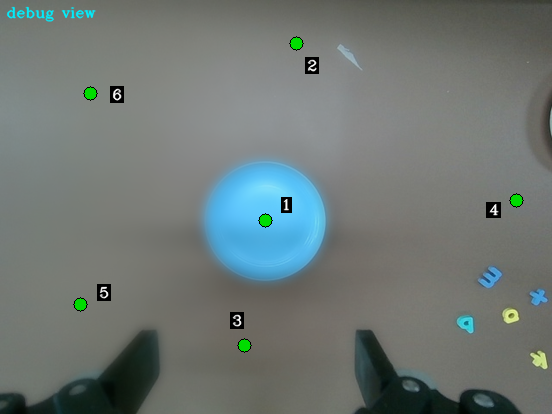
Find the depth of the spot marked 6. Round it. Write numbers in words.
fifty-three centimetres
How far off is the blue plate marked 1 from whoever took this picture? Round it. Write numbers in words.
fifty-six centimetres
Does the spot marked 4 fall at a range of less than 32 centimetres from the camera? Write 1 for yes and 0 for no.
0
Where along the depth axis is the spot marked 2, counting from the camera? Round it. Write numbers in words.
fifty-three centimetres
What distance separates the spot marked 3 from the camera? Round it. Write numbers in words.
sixty centimetres
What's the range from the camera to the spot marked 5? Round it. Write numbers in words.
fifty-eight centimetres
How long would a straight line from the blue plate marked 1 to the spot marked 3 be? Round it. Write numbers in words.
twenty-three centimetres
